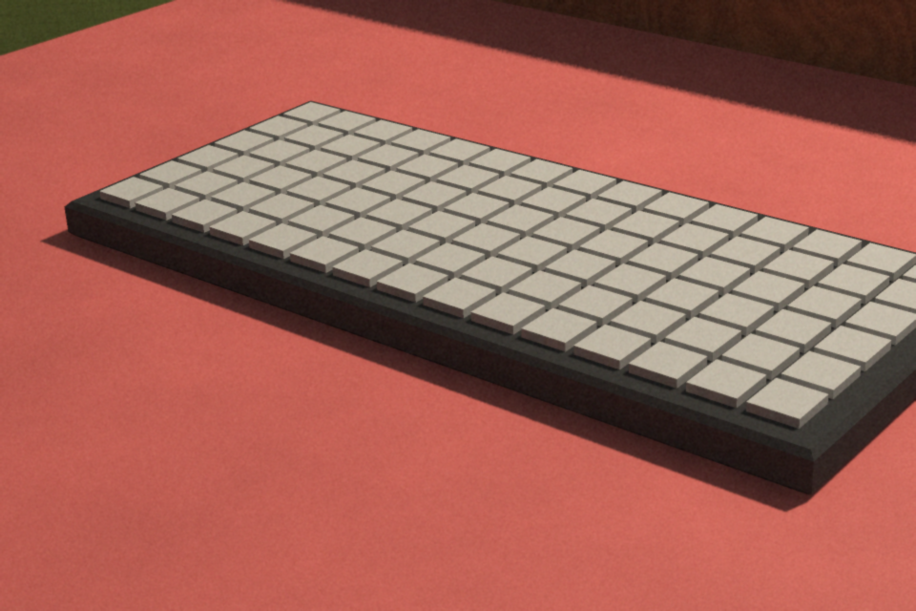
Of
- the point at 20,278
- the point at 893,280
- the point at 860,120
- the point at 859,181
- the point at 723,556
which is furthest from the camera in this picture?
the point at 860,120

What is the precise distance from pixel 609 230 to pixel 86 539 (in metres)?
0.208

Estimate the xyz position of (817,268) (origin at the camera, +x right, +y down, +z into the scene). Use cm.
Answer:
(11.2, -1.1, 52.5)

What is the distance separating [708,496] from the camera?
0.443 m

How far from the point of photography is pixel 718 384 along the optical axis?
1.517 ft

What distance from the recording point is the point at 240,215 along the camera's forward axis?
1.907 ft

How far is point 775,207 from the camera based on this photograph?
24.05 inches

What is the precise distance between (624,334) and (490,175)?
0.432 ft

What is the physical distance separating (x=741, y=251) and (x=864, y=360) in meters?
0.078

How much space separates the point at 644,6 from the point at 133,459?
416 millimetres

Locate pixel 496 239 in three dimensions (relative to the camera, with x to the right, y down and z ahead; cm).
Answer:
(1.3, -2.2, 55.5)

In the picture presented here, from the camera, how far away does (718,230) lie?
0.557 meters

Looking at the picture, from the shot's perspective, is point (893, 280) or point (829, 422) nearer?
point (829, 422)

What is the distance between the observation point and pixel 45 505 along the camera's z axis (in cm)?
45.3

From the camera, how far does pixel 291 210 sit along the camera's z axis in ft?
1.913

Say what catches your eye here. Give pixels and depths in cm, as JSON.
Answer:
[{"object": "keyboard", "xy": [544, 282], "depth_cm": 52.4}]

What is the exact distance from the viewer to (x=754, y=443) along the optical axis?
0.445m

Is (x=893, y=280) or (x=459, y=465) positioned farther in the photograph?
(x=893, y=280)
